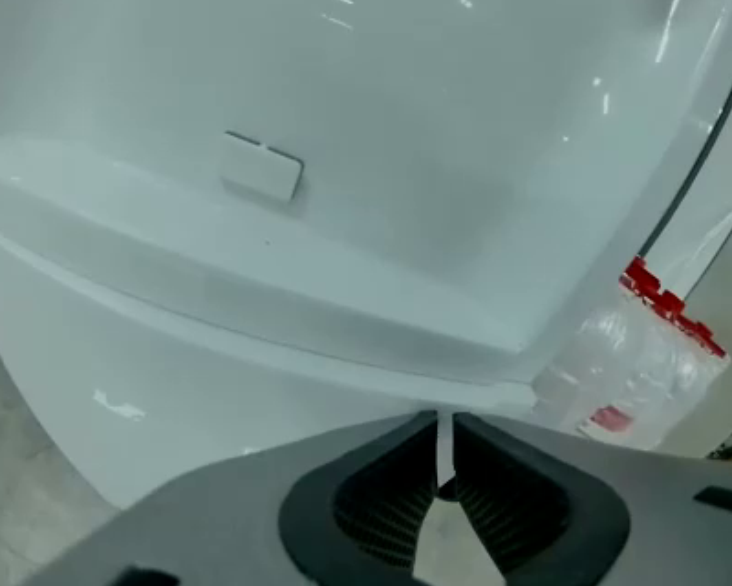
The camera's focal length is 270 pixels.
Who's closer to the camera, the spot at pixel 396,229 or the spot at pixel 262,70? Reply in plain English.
Pretty sure it's the spot at pixel 262,70.
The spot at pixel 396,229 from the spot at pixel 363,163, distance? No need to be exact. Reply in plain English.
It comes to 3 centimetres.
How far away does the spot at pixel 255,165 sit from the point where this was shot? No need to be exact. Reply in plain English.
11 centimetres, roughly.
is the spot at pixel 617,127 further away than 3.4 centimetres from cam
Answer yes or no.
yes
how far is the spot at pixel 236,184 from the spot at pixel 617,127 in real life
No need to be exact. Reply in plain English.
I get 15 centimetres.
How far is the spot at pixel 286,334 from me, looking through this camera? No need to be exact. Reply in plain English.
Maybe 11 centimetres.
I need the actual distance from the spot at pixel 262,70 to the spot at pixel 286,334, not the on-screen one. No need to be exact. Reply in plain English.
That's roughly 9 centimetres.
